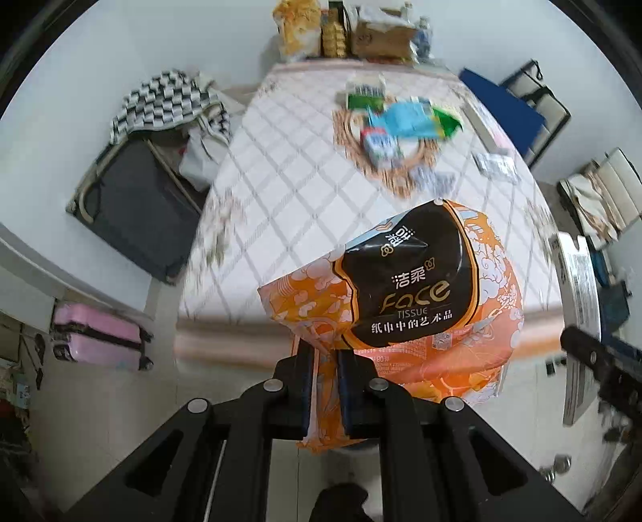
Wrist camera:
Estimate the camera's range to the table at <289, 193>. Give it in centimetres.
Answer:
38.6cm
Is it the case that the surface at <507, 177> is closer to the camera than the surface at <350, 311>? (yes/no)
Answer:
no
